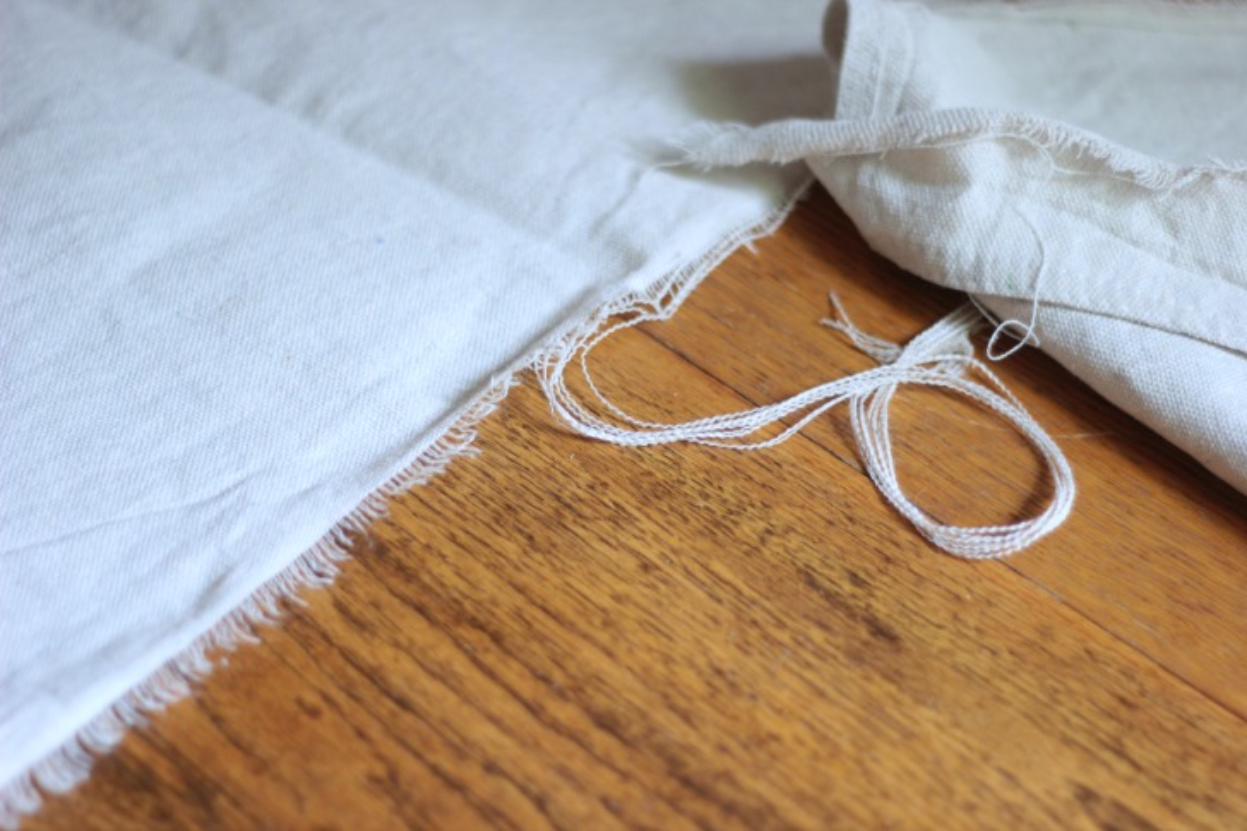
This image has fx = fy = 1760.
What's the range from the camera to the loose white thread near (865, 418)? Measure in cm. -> Somewhere near 39.9 cm.
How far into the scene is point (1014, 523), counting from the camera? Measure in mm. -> The camera is 381 mm from point (1014, 523).
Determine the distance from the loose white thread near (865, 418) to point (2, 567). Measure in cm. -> Somewhere around 18.7 cm.
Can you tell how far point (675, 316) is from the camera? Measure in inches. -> 16.5 in.
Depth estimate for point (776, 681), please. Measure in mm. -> 350 mm or so.
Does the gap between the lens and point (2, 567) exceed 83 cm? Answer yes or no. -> no
